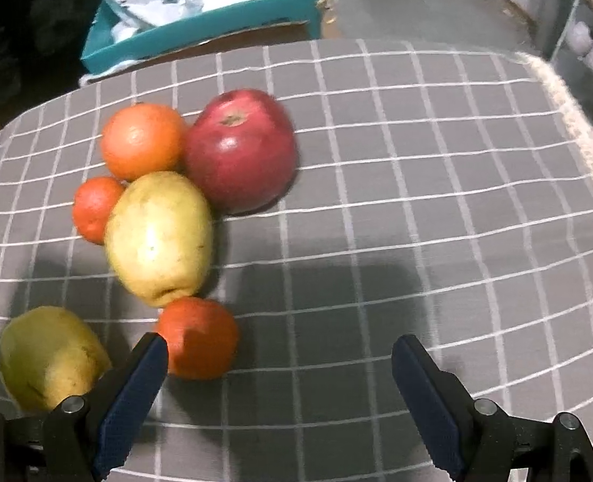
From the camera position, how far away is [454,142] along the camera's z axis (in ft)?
0.720

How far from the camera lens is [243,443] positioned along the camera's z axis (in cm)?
14.9

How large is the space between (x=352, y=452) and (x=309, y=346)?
2.54 inches

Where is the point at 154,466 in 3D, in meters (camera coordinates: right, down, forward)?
(-0.078, 0.127, 0.140)

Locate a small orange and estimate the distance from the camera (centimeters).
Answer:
(198, 337), 14.5 centimeters

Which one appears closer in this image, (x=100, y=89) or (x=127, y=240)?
(x=127, y=240)

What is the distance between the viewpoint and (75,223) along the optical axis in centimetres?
18.2

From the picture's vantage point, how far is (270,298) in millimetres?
190

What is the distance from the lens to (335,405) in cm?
15.9

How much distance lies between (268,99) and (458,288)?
0.157 meters

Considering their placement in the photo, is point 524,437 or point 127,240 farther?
point 127,240

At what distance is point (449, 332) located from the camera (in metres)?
0.169

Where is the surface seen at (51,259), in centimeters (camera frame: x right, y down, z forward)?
(-19.0, 1.3, 20.3)

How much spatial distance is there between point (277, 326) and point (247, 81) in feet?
0.624

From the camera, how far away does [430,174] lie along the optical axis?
213 millimetres

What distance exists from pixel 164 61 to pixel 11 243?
323 mm

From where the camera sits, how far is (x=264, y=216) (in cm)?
21.2

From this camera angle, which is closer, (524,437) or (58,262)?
(524,437)
